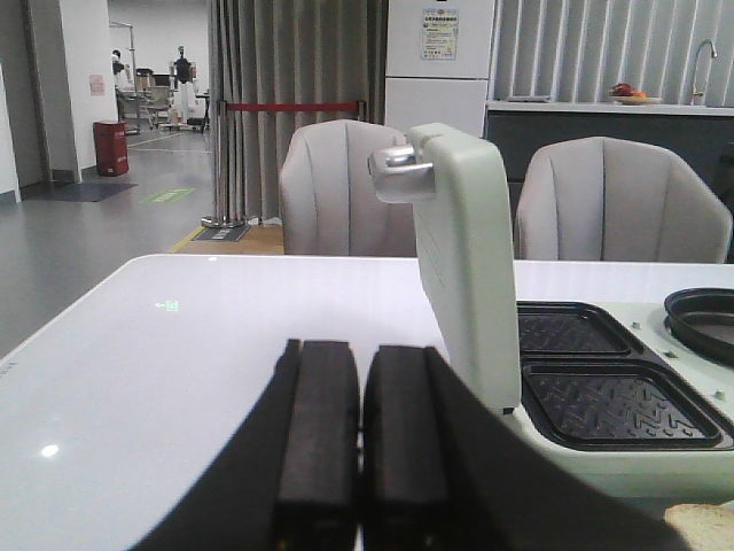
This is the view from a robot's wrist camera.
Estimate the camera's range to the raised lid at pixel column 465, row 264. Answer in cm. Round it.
31 centimeters

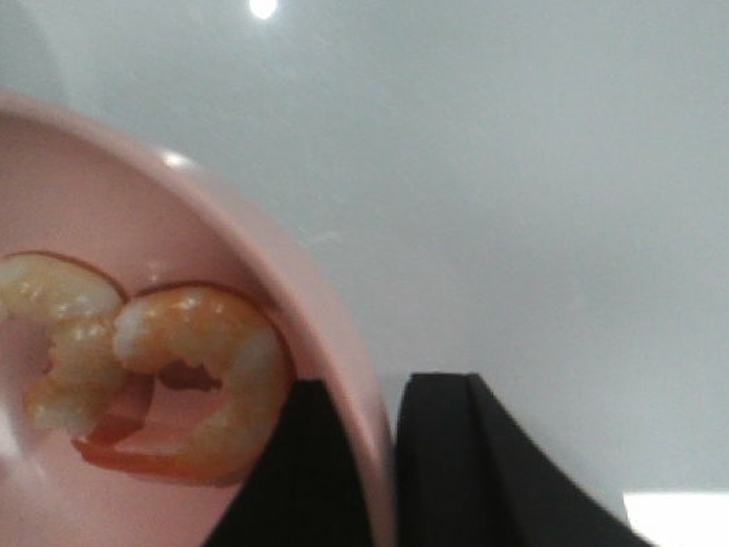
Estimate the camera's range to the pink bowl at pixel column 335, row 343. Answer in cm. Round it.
17 centimeters

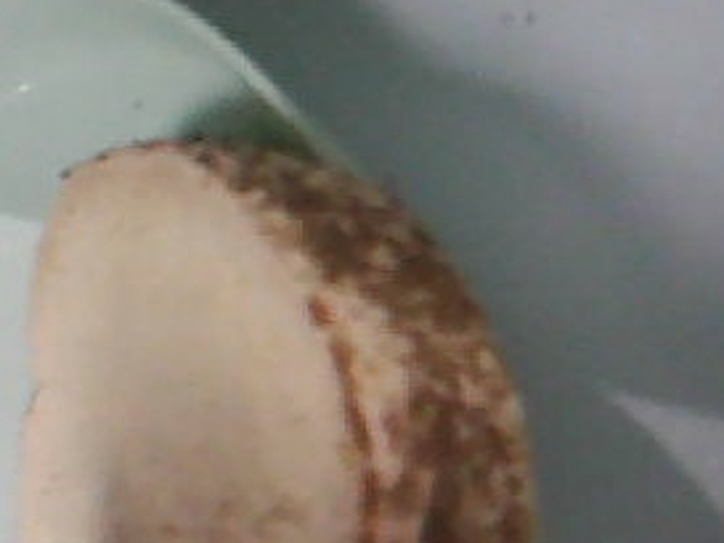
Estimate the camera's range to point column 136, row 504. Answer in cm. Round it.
13 centimeters

